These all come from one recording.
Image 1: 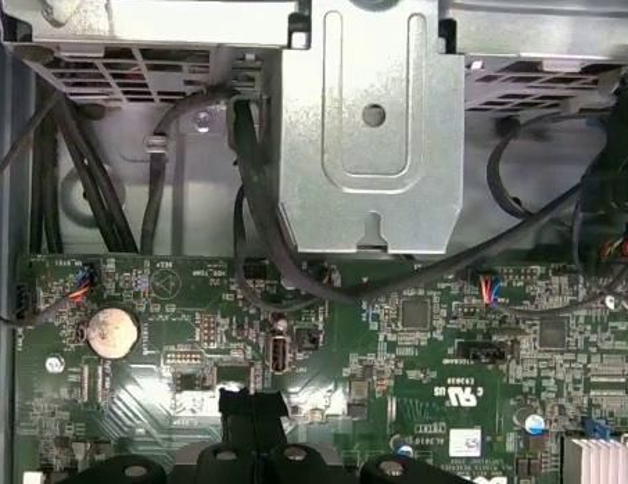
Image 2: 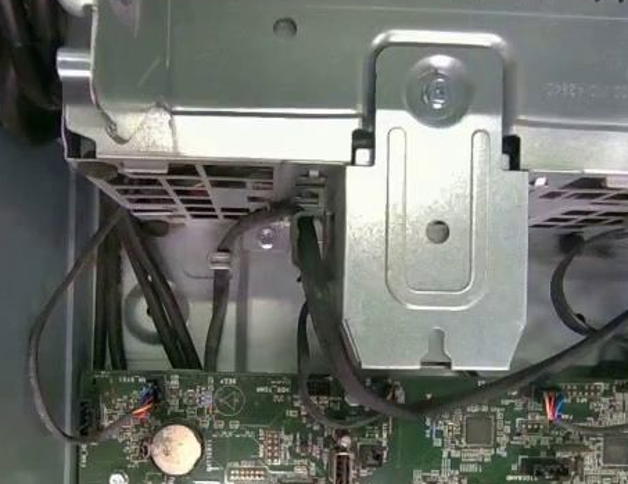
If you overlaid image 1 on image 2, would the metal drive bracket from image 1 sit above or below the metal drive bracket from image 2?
above
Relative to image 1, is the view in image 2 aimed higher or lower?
higher
